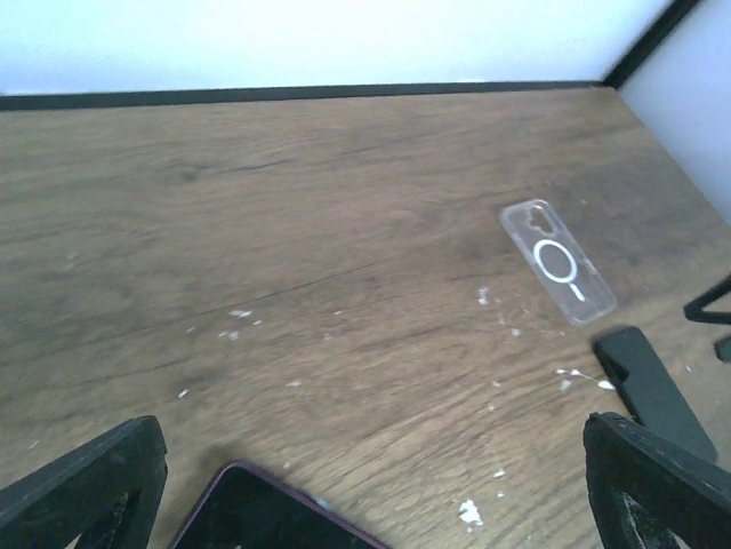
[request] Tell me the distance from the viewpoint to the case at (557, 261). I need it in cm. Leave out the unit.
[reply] 50.7
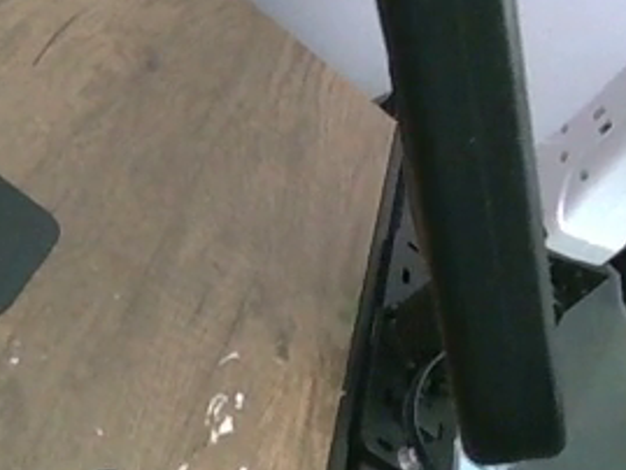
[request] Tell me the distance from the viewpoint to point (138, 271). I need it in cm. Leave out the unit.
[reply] 49.5
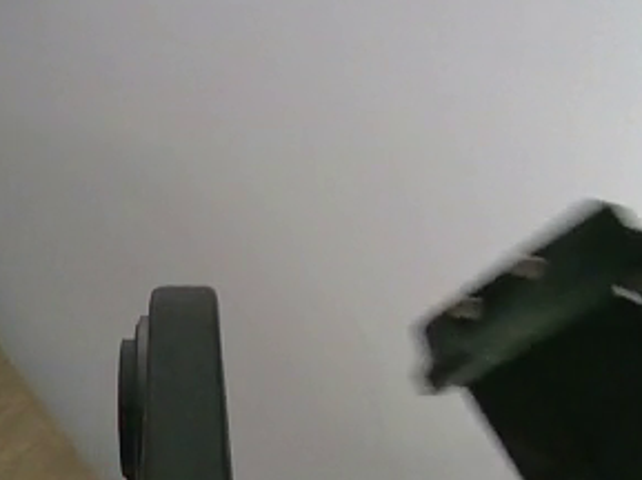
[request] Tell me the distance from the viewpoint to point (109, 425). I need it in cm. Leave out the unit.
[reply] 79.3
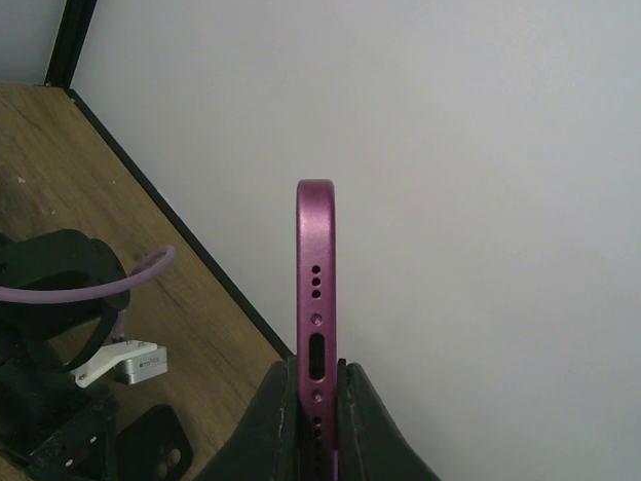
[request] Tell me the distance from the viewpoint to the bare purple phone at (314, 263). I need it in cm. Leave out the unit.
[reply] 8.0
